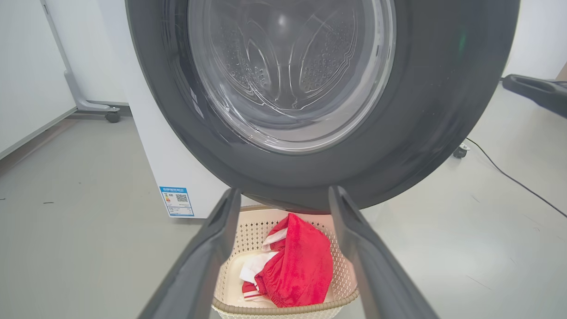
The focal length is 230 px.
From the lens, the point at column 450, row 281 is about 555 millimeters away.
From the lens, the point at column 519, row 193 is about 868 millimeters away.
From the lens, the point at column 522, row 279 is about 566 millimeters away.
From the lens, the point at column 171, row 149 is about 494 millimeters away.
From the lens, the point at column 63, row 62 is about 878 millimeters away.
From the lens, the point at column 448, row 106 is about 246 millimeters away.
